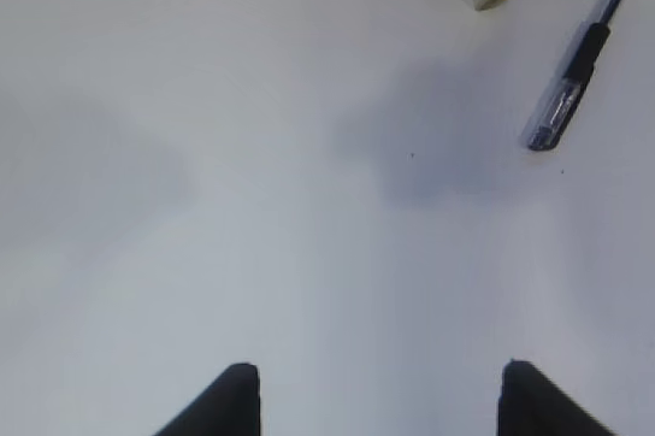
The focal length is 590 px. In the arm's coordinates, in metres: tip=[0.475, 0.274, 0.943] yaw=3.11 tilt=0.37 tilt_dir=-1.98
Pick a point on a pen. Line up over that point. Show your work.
Pen: at (559, 111)
Where the gripper would land: (326, 305)
Error right in the picture: about 0.113 m
Error up in the picture: about 0.096 m
Picture right, in the arm's axes = (cos(yaw), sin(yaw)) = (cos(3.11), sin(3.11)) = (-1.000, 0.032)
Picture up, in the arm's axes = (-sin(yaw), cos(yaw)) = (-0.032, -1.000)
Move = error right * picture right + error up * picture up = 0.113 * (-1.000, 0.032) + 0.096 * (-0.032, -1.000) = (-0.116, -0.092) m
New position = tip + move = (0.475, 0.274) + (-0.116, -0.092) = (0.359, 0.182) m
Length of the move = sqrt((-0.116)^2 + (-0.092)^2) = 0.148 m
Already lined up (within 0.02 m)? 0.148 >= 0.02, so no
